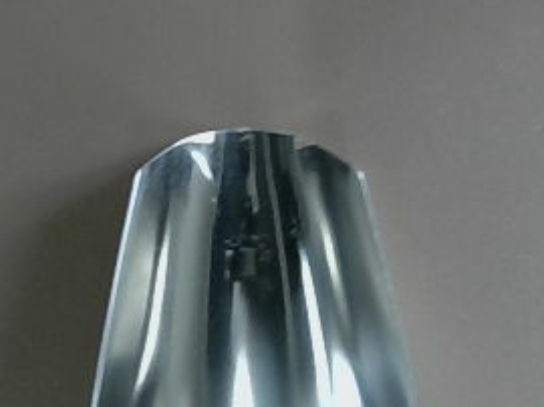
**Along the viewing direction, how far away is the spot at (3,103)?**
0.295m

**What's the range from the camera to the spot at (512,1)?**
0.305m

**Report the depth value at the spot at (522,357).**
0.317m

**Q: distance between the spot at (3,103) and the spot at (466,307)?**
0.165m

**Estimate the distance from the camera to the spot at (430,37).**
0.304m

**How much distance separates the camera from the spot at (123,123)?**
0.299m

